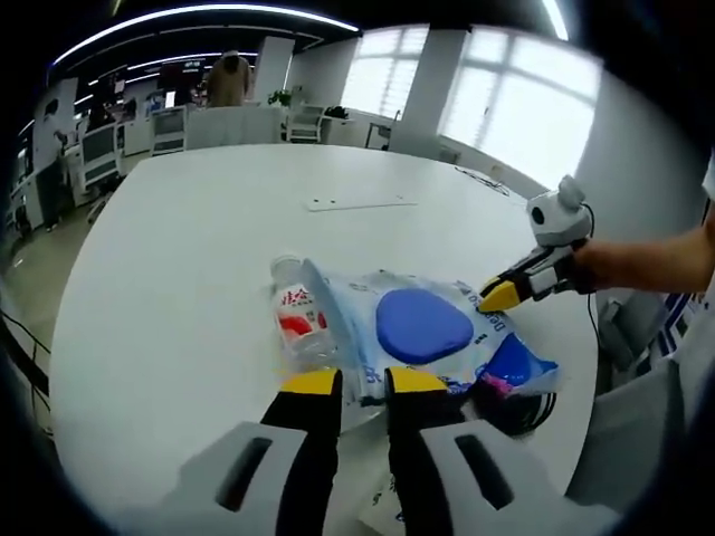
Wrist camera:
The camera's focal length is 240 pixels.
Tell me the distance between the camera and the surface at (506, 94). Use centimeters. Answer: 168.1 cm
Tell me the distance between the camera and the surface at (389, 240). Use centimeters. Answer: 38.8 cm
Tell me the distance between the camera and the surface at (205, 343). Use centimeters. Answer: 16.8 cm
